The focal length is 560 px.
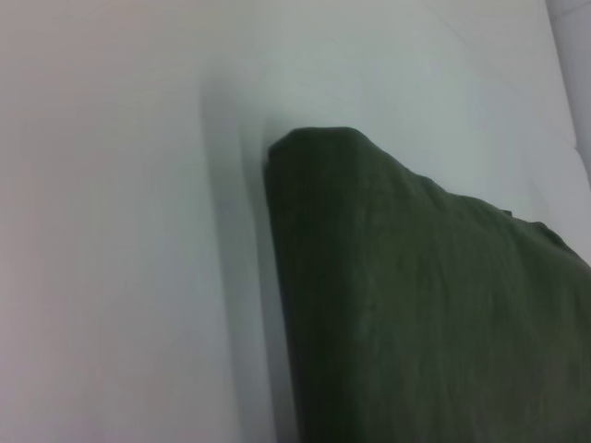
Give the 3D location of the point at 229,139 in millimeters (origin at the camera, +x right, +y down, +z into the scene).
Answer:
(-21, -30, 202)

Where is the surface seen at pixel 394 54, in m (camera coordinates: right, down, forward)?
(0.062, -0.100, 0.332)

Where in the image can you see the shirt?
(425, 305)

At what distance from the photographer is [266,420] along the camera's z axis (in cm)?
18.2

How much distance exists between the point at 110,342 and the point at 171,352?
20 mm

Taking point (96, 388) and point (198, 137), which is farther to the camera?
point (198, 137)

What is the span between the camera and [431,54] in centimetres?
37.9

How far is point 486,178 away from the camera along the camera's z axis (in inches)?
15.92

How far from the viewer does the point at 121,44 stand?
17.4 centimetres

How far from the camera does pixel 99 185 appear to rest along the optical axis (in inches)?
6.15

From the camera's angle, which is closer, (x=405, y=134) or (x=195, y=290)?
(x=195, y=290)

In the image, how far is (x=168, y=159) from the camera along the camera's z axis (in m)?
0.18

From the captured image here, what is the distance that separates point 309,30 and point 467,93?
7.78 inches

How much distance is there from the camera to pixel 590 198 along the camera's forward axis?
0.67 meters

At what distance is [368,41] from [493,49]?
0.24 metres

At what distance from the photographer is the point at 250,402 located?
0.587 feet

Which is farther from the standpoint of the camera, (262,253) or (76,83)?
(262,253)

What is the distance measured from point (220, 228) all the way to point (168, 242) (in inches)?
0.89
